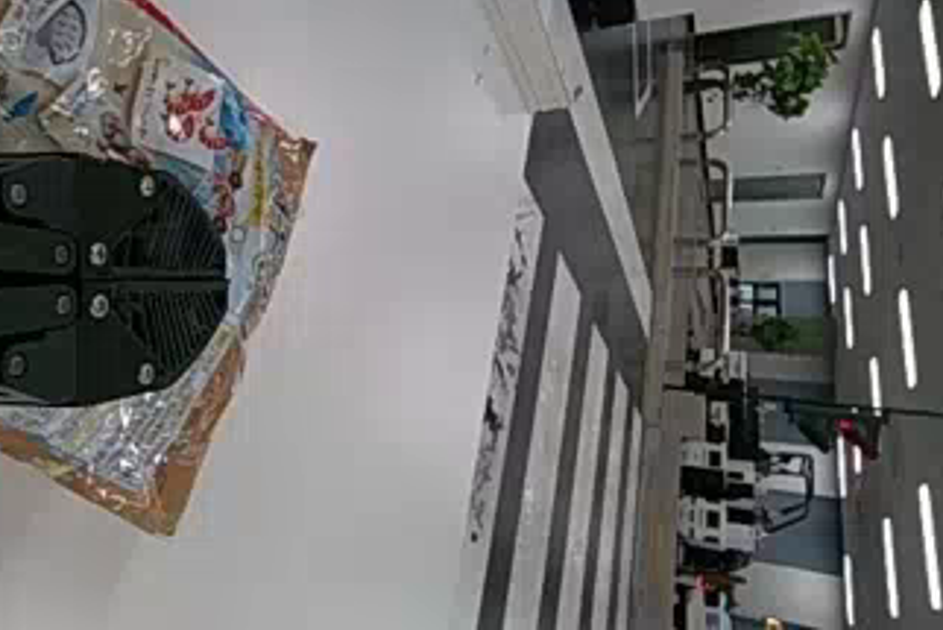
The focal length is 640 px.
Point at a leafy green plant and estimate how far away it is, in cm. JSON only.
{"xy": [780, 86], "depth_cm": 770.3}
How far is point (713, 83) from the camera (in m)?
8.39
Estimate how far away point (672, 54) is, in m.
7.80
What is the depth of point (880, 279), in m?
9.12
